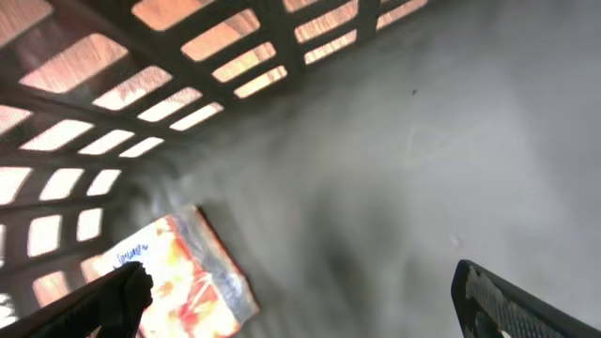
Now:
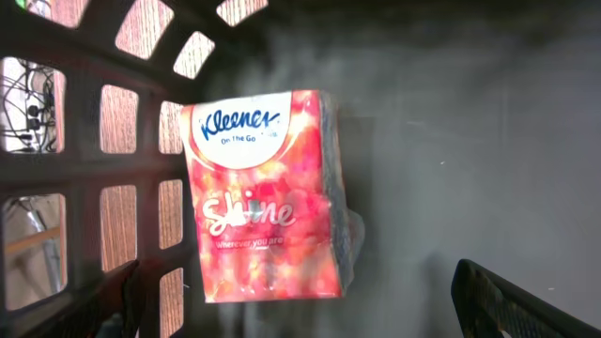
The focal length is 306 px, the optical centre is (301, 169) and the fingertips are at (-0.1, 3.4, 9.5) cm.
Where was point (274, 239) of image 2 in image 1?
[185, 314]
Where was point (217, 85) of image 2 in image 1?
[118, 227]
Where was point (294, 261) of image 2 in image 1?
[201, 324]
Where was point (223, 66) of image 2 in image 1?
[115, 215]
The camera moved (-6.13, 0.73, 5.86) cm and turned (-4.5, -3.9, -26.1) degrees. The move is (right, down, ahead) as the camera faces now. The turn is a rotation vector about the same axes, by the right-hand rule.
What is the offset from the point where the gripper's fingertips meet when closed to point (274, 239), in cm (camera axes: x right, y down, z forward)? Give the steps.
Same point in image 1: (185, 314)
Lens distortion: small
With the camera's turn undone = (185, 314) rotated by (4.5, 3.9, 26.1) degrees = (167, 226)
Shift in x = 167 - 274 = -107 px
Pixels from centre = 167 - 301 = -134 px
Depth = (focal length * move right - pixels from centre * move ahead) / shift = (306 * (-6.13) - (-134) * 5.86) / (-107) = (-1875.78 - (-785.24)) / (-107) = -1090.54 / (-107) = 10.2 cm
Right of the camera = (x - centre x) * depth / focal length = (274 - 301) * 10.2 / 306 = -0.9 cm
Down from the camera = (y - centre y) * depth / focal length = (239 - 169) * 10.2 / 306 = 2.3 cm
From the fingertips = (right, down, depth) - fingertips = (-0.9, 2.3, 10.2) - (-0.1, 3.4, 9.5) = (-0.8, -1.1, 0.7) cm
Would closing now pinch that exact spot? maybe
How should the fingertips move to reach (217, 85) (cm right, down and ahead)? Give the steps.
Same point in image 1: (118, 227)
Lens distortion: small
With the camera's turn undone = (118, 227) rotated by (4.5, 3.9, 26.1) degrees = (144, 123)
Shift in x = 144 - 217 = -73 px
Pixels from centre = 144 - 301 = -157 px
Depth = (focal length * move right - pixels from centre * move ahead) / shift = (306 * (-6.13) - (-157) * 5.86) / (-73) = (-1875.78 - (-920.02)) / (-73) = -955.76 / (-73) = 13.1 cm
Right of the camera = (x - centre x) * depth / focal length = (217 - 301) * 13.1 / 306 = -3.6 cm
Down from the camera = (y - centre y) * depth / focal length = (85 - 169) * 13.1 / 306 = -3.6 cm
From the fingertips = (right, down, depth) - fingertips = (-3.6, -3.6, 13.1) - (-0.1, 3.4, 9.5) = (-3.5, -7.0, 3.6) cm
Would closing now pinch that exact spot? no
